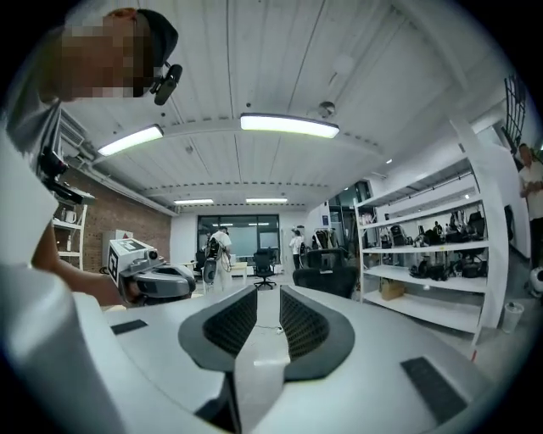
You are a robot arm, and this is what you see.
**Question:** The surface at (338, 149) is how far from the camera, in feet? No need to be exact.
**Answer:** It's 7 feet away.

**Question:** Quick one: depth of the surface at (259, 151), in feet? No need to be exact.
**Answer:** That's 7 feet.

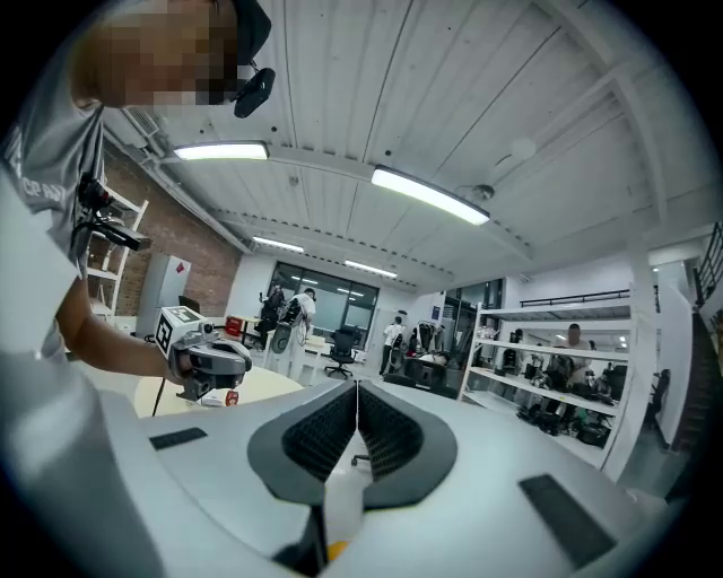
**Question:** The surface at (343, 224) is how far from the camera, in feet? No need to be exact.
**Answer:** It's 10 feet away.

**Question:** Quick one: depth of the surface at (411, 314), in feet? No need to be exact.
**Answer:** That's 18 feet.

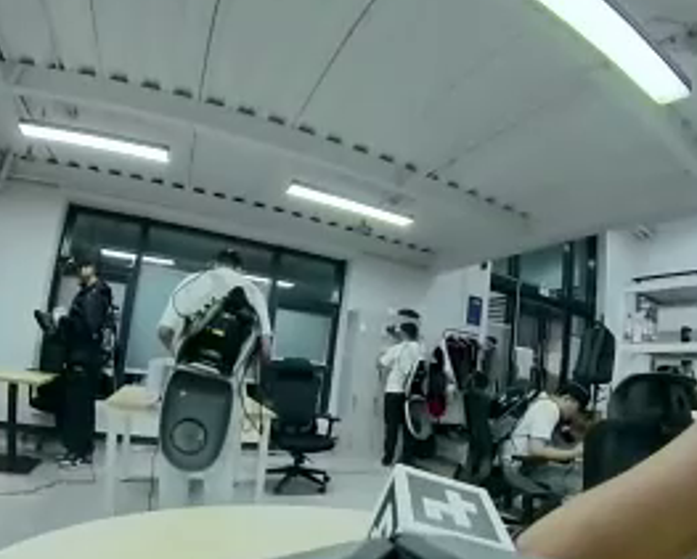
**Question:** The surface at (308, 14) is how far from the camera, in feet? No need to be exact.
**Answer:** It's 7 feet away.

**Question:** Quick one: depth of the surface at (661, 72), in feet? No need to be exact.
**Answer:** That's 5 feet.

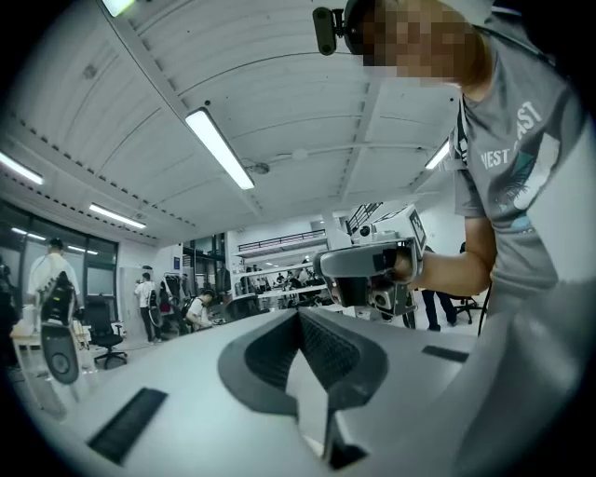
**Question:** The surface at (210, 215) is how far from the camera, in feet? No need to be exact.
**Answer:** It's 10 feet away.

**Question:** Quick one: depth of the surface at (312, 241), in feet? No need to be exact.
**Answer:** That's 9 feet.

